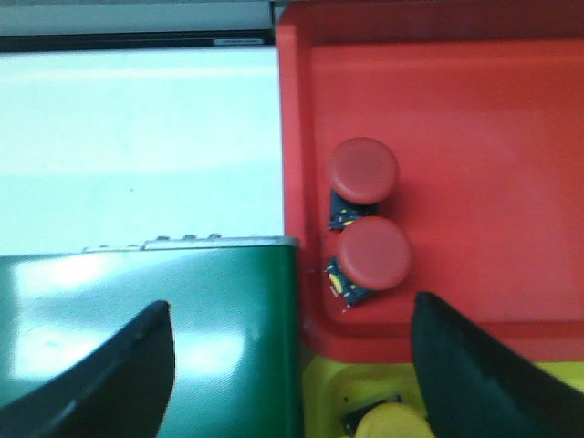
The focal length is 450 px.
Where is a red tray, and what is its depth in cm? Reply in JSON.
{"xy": [469, 87], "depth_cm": 34.0}
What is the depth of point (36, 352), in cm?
22.2
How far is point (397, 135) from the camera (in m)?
0.33
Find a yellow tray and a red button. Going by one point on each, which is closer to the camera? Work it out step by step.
Yellow tray: at (335, 385), depth: about 25.8 cm
Red button: at (374, 255), depth: about 22.5 cm
Comparison: 22.5 < 25.8
Closer: red button
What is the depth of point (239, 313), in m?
0.23
